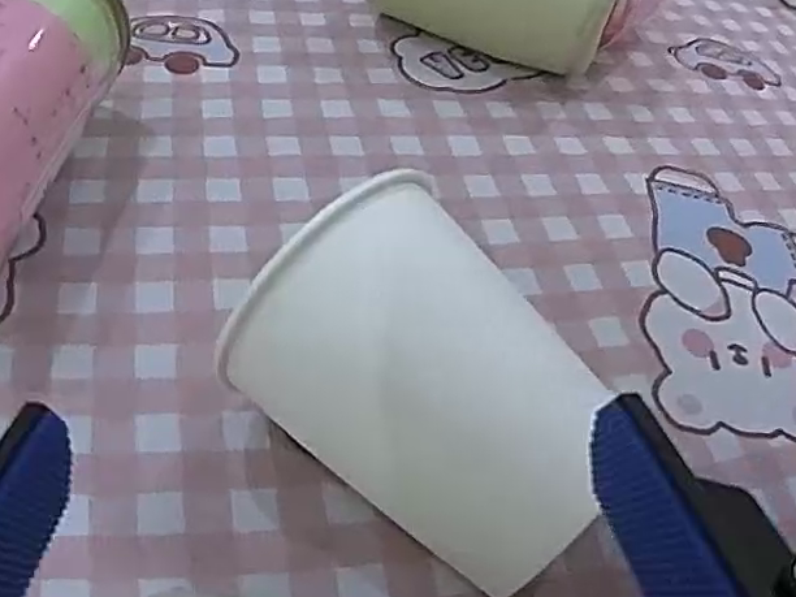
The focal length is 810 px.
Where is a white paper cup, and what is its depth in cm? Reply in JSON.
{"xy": [381, 341], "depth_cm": 16.3}
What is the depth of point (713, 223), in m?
0.29
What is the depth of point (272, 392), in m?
0.18
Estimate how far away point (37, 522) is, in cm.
10.0
